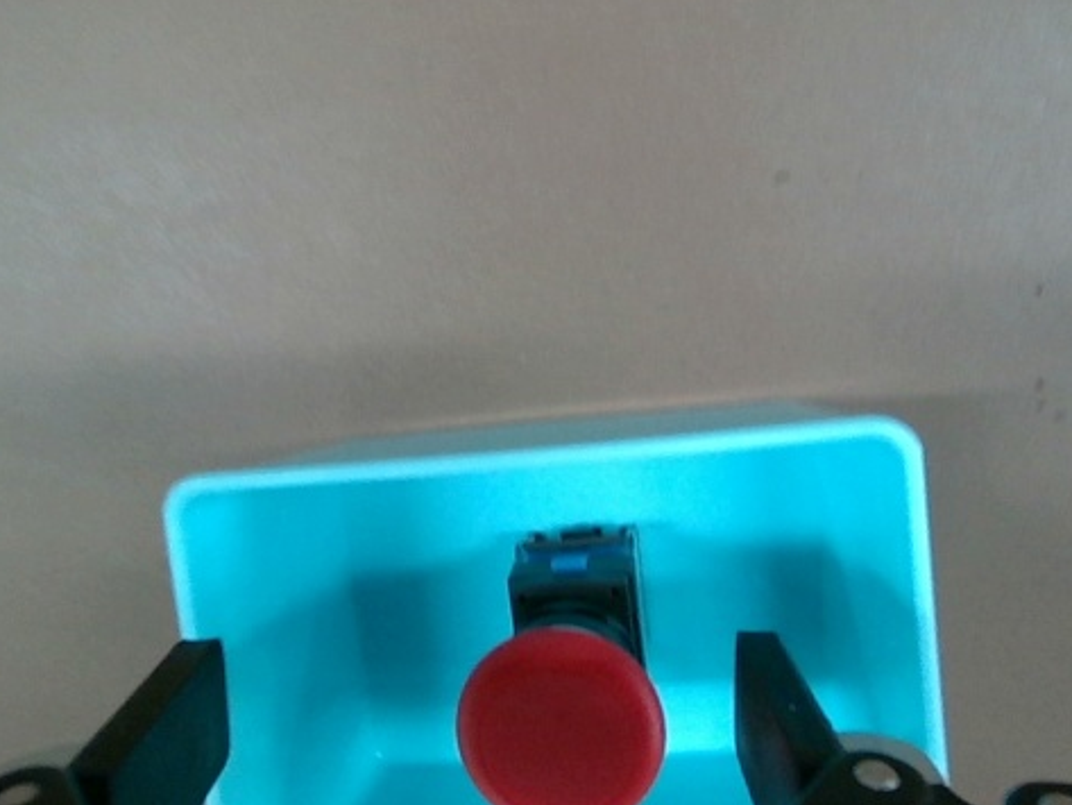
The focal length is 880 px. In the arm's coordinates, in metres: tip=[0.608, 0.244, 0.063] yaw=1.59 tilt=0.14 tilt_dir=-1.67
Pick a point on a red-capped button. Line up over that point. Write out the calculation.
Red-capped button: at (565, 722)
Going straight down, the gripper lands at: (484, 657)
Error right in the picture ≈ 0.015 m
Error up in the picture ≈ -0.009 m
Picture right, in the arm's axes = (cos(yaw), sin(yaw)) = (cos(1.59), sin(1.59)) = (-0.019, 1.000)
Picture up, in the arm's axes = (-sin(yaw), cos(yaw)) = (-1.000, -0.019)
Move = error right × picture right + error up × picture up = 0.015 × (-0.019, 1.000) + (-0.009) × (-1.000, -0.019) = (0.009, 0.015) m
Target = tip + move = (0.608, 0.244) + (0.009, 0.015) = (0.617, 0.259) m
Distance to move = √(0.009² + 0.015²) = 0.017 m
Lined up before the move (within 0.02 m)? 0.017 < 0.02, so yes
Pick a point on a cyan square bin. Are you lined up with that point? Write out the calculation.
Cyan square bin: at (896, 520)
Going straight down, the gripper lands at: (484, 657)
Error right in the picture ≈ 0.076 m
Error up in the picture ≈ 0.025 m
Picture right, in the arm's axes = (cos(yaw), sin(yaw)) = (cos(1.59), sin(1.59)) = (-0.019, 1.000)
Picture up, in the arm's axes = (-sin(yaw), cos(yaw)) = (-1.000, -0.019)
Move = error right × picture right + error up × picture up = 0.076 × (-0.019, 1.000) + 0.025 × (-1.000, -0.019) = (-0.026, 0.076) m
Target = tip + move = (0.608, 0.244) + (-0.026, 0.076) = (0.582, 0.320) m
Distance to move = √((-0.026)² + 0.076²) = 0.080 m
Lined up (within 0.02 m)? 0.080 ≥ 0.02, so no
